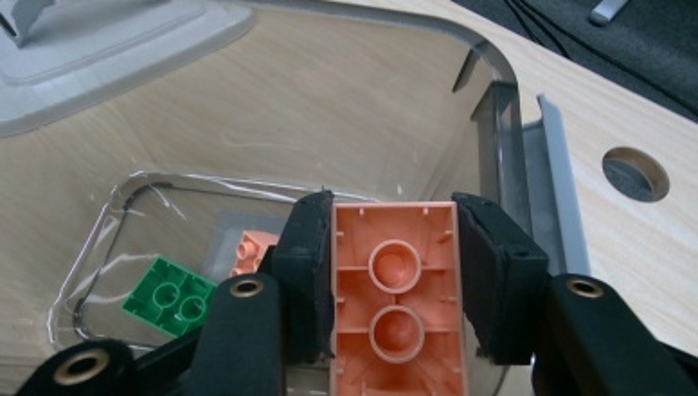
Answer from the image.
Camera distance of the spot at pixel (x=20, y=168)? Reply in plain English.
271 mm.
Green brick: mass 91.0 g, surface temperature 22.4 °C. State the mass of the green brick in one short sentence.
The green brick has a mass of 91.0 g.
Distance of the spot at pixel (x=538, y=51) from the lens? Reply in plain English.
The spot at pixel (x=538, y=51) sits about 352 mm away.
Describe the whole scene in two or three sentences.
A black two-fingered gripper holds an orange plastic brick with its hollow underside facing the camera. Below it, a green brick and another orange piece lie in a clear plastic container on a light wooden surface. A round hole in the surface is visible to the right, and dark flooring with cables shows at the top right.
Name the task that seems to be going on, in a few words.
Picking up toy bricks.
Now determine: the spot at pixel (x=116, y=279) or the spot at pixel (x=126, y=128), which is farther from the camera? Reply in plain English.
the spot at pixel (x=126, y=128)
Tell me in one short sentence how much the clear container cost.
I can't tell the container's price from the photo.
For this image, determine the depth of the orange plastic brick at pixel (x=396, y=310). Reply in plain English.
About 88 mm from the camera.
